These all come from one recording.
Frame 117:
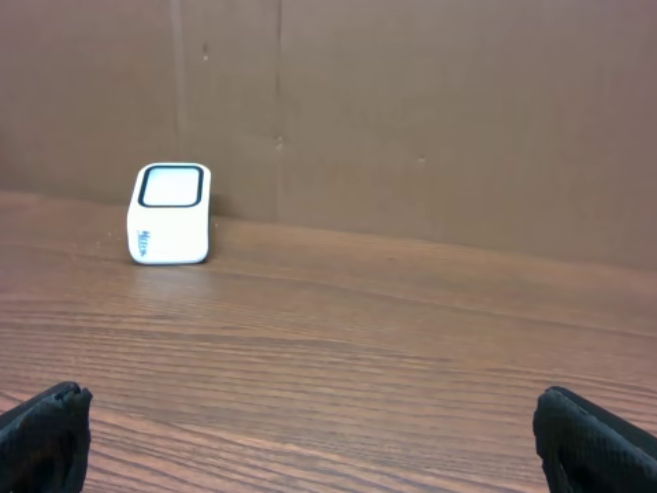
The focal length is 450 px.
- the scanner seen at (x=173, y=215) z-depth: 50cm
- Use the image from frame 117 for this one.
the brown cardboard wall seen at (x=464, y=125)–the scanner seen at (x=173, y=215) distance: 37cm
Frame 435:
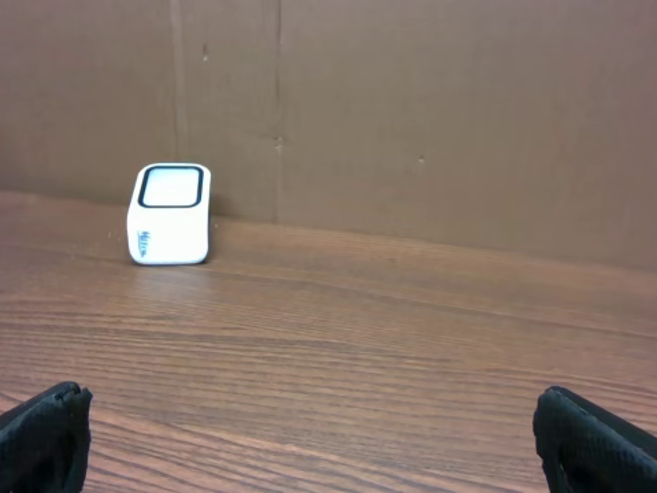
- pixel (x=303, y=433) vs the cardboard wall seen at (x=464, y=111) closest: pixel (x=303, y=433)
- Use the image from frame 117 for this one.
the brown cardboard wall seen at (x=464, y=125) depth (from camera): 56cm
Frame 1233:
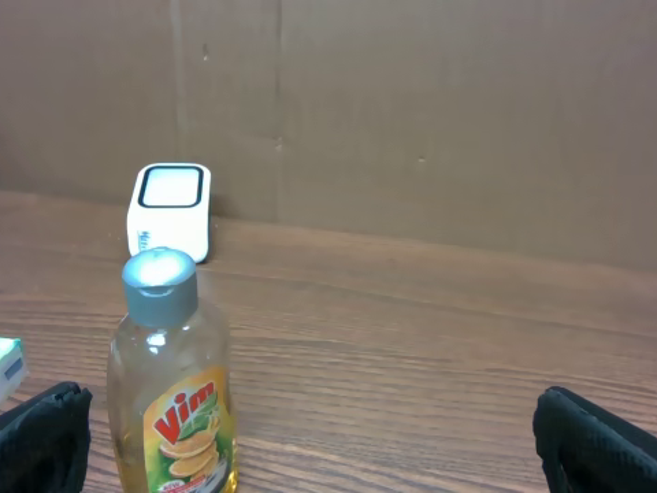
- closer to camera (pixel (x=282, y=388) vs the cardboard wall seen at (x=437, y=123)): pixel (x=282, y=388)
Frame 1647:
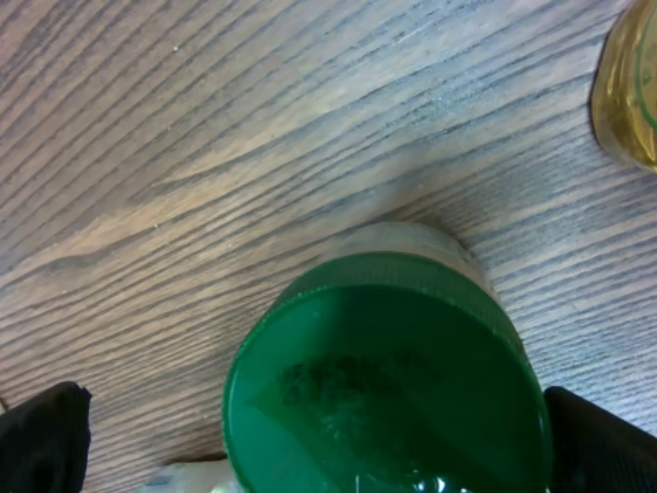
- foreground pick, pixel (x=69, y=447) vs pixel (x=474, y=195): pixel (x=69, y=447)
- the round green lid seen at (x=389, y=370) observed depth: 8cm
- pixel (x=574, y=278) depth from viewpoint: 16cm
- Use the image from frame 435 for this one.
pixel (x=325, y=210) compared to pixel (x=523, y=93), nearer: pixel (x=523, y=93)
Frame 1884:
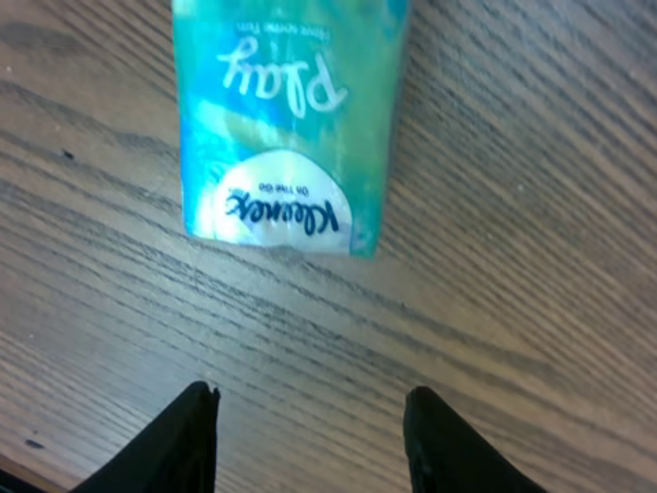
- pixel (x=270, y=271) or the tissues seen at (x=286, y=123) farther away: pixel (x=270, y=271)
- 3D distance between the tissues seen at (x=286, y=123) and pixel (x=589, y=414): 14cm
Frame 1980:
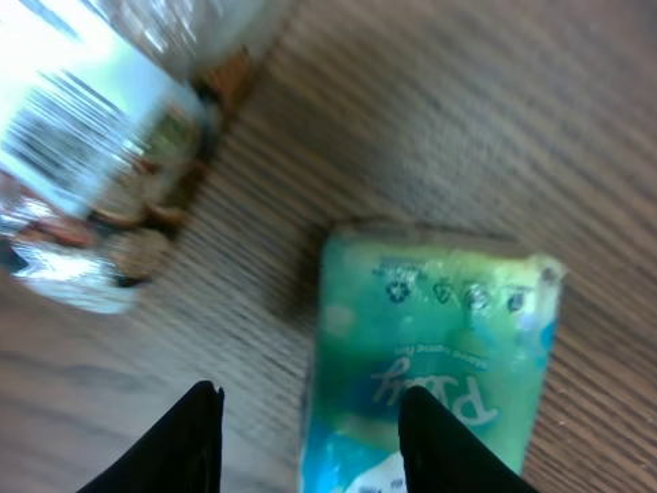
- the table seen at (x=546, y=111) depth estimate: 11cm
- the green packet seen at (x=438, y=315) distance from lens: 10cm
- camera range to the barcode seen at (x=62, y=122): 8cm
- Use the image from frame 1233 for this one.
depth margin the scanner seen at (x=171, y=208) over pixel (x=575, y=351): 9cm
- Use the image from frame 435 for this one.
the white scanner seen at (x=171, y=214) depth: 50cm
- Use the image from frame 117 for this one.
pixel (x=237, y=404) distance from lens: 34cm
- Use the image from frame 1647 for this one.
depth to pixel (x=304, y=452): 9cm
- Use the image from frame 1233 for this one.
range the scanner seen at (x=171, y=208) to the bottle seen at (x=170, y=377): 34cm
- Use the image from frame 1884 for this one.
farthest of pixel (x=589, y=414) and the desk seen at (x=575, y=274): pixel (x=589, y=414)
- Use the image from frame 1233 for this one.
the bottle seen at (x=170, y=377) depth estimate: 20cm
